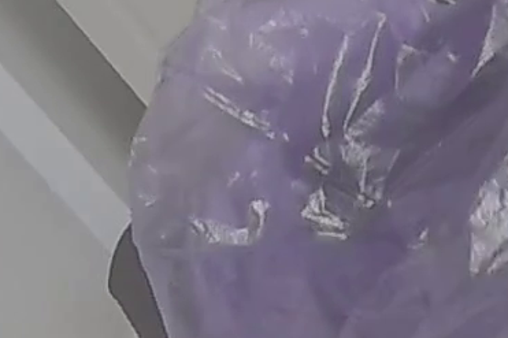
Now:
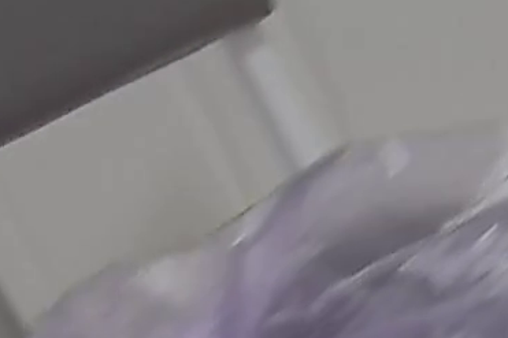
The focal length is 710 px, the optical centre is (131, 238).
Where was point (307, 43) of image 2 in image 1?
out of view
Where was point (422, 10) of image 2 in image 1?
out of view
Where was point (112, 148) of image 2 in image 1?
out of view
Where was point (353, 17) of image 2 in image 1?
out of view
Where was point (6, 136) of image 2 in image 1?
out of view
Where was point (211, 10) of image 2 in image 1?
out of view
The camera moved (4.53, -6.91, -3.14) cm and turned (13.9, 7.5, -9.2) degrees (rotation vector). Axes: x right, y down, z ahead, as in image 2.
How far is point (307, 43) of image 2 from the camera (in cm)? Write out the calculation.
Same point in image 1: out of view, so can't triangulate
Estimated depth: about 69.7 cm
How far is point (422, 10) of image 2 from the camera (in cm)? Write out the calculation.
Same point in image 1: out of view, so can't triangulate
Estimated depth: about 65.4 cm
